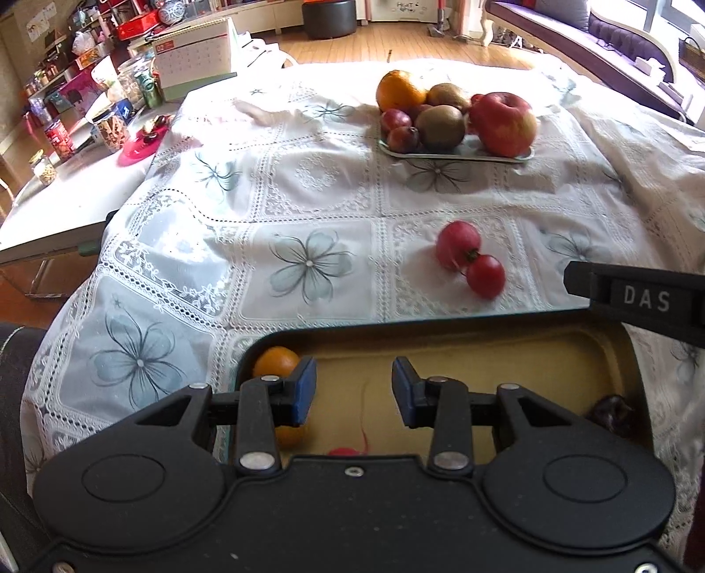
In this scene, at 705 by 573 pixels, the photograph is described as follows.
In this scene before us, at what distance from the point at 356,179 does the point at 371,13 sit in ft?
8.637

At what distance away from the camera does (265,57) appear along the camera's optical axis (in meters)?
0.843

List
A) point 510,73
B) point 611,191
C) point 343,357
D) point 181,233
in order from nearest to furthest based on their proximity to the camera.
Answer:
1. point 343,357
2. point 181,233
3. point 611,191
4. point 510,73

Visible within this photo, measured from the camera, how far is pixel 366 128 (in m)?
0.371

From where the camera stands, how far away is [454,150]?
343 mm

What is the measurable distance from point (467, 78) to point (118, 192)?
2.443 ft

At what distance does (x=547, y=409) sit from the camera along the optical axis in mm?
75

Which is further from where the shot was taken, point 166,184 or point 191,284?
point 166,184

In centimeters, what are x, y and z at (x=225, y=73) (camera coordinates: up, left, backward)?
(55.3, 33.7, -67.3)

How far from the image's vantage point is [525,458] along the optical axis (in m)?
0.055

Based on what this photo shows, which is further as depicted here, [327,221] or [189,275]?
[327,221]

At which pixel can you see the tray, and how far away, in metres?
(635, 353), 0.182 metres

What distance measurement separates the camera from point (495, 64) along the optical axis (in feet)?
5.018

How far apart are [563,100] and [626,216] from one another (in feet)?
1.294

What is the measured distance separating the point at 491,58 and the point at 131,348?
7.522 feet

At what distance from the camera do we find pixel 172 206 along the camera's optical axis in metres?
0.278

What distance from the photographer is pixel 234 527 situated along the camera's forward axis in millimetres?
41

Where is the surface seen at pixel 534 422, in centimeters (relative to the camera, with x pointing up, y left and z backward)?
(-3.8, -5.0, -7.7)
